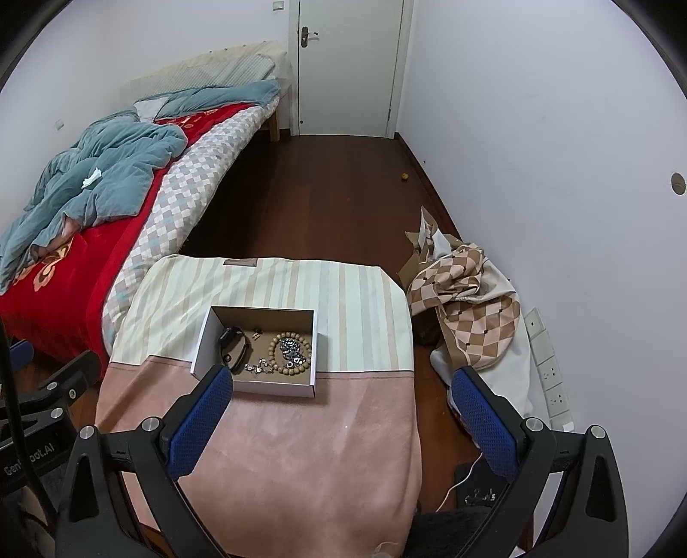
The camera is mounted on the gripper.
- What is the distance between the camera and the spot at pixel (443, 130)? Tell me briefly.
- Close to 121.5 centimeters.
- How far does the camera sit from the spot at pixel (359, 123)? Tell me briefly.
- Somewhere near 198.5 centimeters.
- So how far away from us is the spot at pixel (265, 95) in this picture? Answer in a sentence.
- That's 133.1 centimeters.
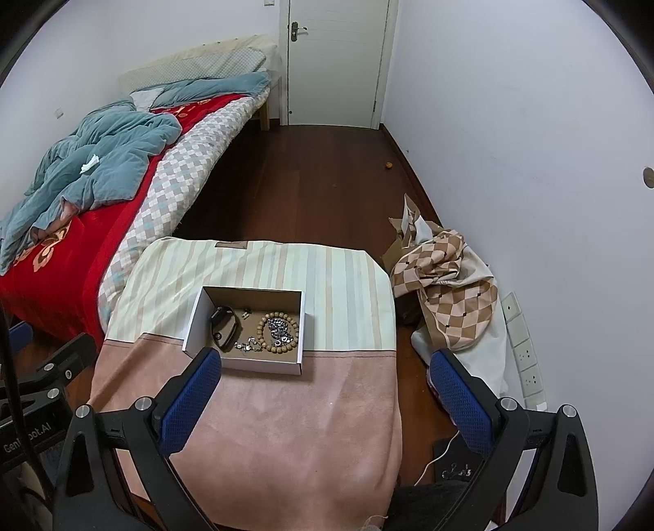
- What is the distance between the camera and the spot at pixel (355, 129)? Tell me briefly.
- Close to 203.4 centimeters.
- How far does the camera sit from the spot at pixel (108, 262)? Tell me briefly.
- Somewhere near 43.3 centimeters.
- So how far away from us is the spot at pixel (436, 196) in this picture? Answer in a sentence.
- That's 121.2 centimeters.
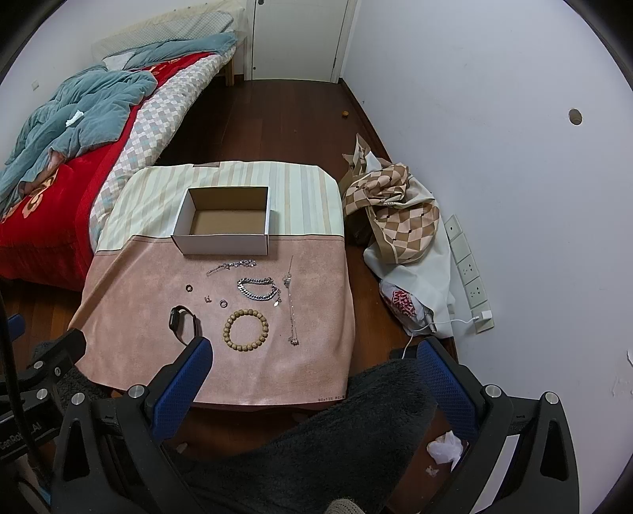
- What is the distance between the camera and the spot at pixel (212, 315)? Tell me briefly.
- Close to 39.8 centimeters.
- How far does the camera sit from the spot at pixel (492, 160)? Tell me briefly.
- Somewhere near 56.8 centimeters.
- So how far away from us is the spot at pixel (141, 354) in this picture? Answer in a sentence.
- That's 34.0 centimeters.
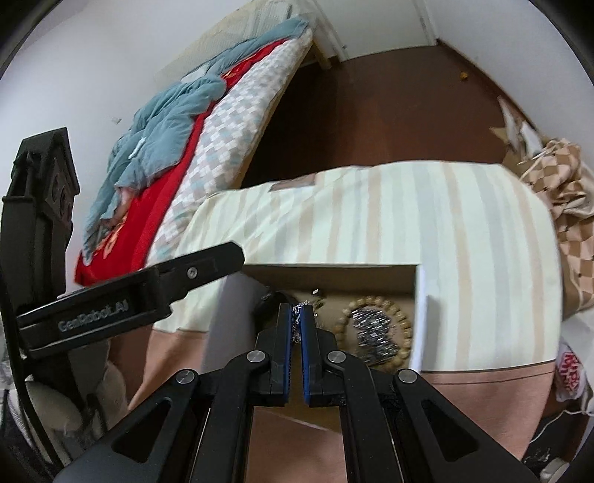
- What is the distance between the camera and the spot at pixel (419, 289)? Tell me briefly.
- Close to 12.7 centimeters.
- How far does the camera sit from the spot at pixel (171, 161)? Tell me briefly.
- Somewhere near 52.8 centimeters.
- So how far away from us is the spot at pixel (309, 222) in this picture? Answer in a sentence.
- That's 27.7 centimeters.
